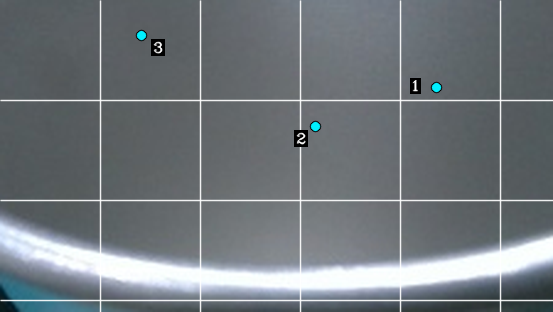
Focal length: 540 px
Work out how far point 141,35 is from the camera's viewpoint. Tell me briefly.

From the lens, point 141,35 is about 3.4 inches away.

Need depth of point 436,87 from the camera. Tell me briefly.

From where the picture was taken, point 436,87 is about 3.6 inches away.

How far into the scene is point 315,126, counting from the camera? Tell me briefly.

Point 315,126 lies at roughly 3.9 inches from the camera.

